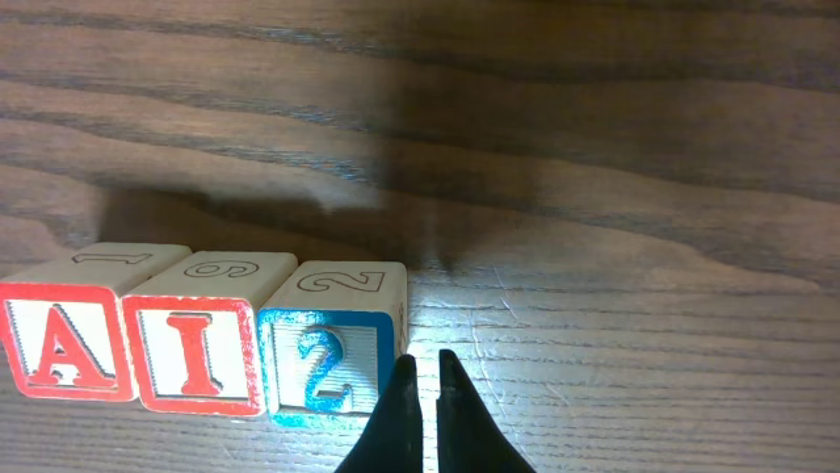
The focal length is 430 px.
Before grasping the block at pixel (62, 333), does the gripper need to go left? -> Yes.
